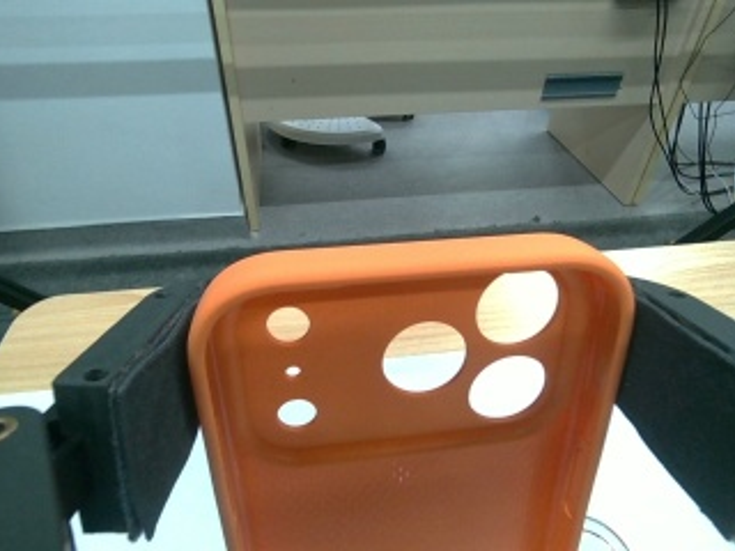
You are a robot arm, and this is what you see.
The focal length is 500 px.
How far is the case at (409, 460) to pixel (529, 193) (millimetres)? around 1689 millimetres
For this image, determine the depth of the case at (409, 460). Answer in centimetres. around 9.2 centimetres
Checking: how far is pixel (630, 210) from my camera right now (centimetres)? around 160.2 centimetres
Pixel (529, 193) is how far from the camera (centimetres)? around 166.7 centimetres
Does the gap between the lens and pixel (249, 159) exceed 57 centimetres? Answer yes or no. yes
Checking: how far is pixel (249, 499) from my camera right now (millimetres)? around 92 millimetres
